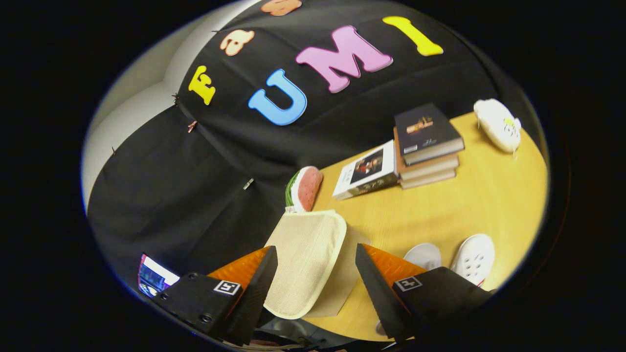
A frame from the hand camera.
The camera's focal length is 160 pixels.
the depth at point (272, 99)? 0.767 meters
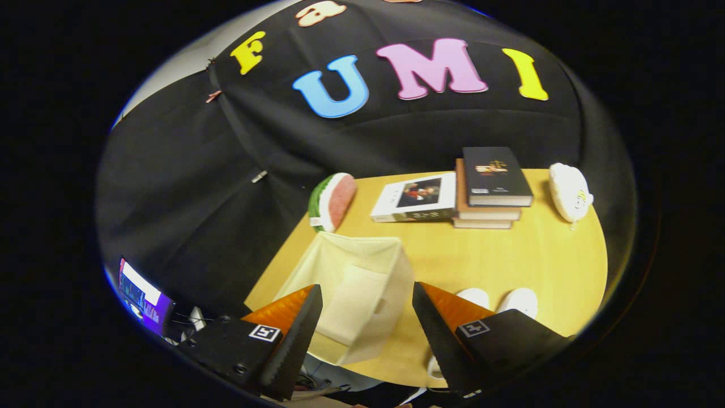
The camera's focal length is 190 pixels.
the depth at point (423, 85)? 0.532 meters
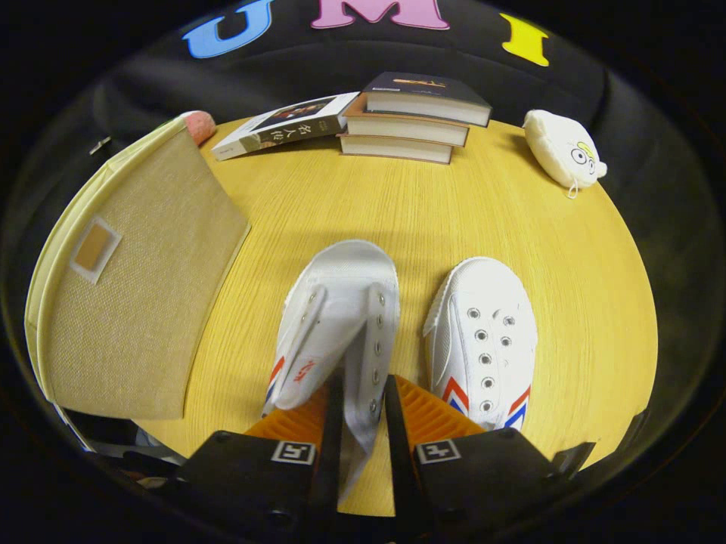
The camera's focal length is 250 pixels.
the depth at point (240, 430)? 0.164 meters
